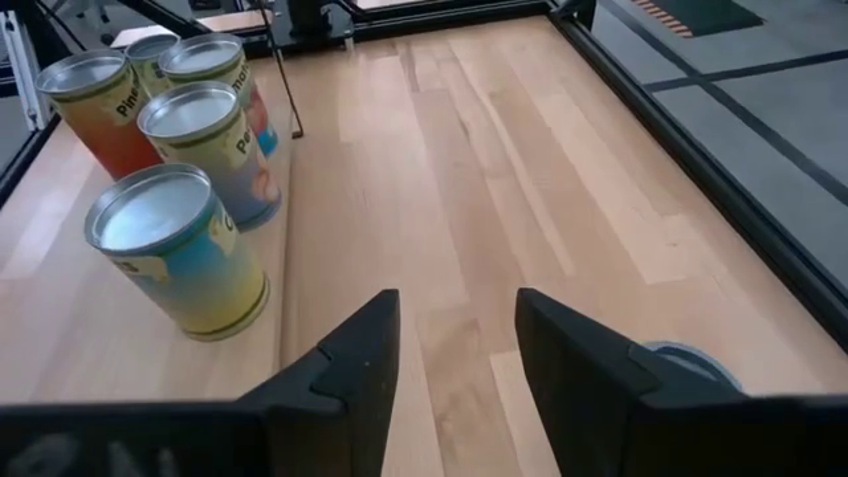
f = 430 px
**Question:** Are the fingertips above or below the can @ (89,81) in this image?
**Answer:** below

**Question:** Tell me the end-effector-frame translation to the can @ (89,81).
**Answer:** left by 28.0 centimeters, then up by 5.4 centimeters, then forward by 26.5 centimeters

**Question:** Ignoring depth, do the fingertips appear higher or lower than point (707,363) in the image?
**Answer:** higher

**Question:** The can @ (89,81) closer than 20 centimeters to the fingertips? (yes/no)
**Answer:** no

